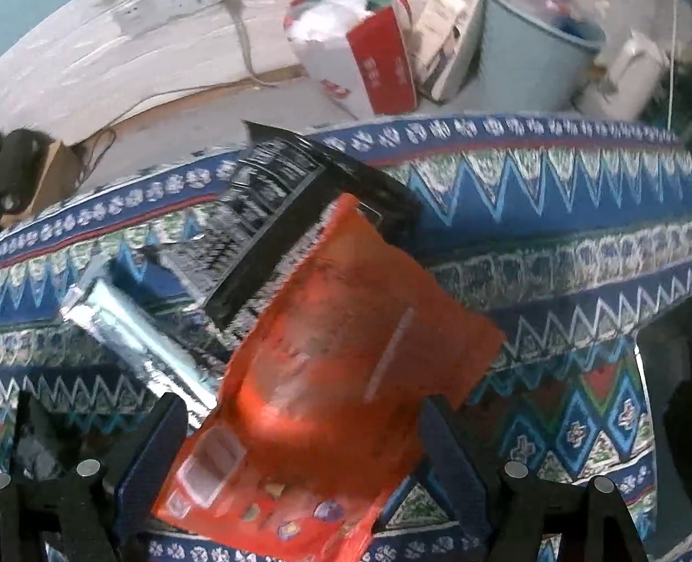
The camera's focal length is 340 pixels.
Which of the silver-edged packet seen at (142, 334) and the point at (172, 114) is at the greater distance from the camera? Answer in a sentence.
Of the silver-edged packet seen at (142, 334) and the point at (172, 114), the one sitting further away is the point at (172, 114).
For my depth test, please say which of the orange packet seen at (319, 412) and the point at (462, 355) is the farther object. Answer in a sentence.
In this photo, of the orange packet seen at (319, 412) and the point at (462, 355), the more distant one is the point at (462, 355).
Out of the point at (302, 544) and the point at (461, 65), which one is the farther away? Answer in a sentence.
Of the point at (302, 544) and the point at (461, 65), the one sitting further away is the point at (461, 65).
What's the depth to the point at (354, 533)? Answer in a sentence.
Along the camera's viewing axis, the point at (354, 533) is 11.4 centimeters out.
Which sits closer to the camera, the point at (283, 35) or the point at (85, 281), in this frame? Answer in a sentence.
Of the point at (283, 35) and the point at (85, 281), the lower depth value goes to the point at (85, 281).
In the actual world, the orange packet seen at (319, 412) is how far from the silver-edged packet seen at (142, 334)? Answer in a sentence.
The 3D distance between the orange packet seen at (319, 412) and the silver-edged packet seen at (142, 334) comes to 9.2 centimeters.
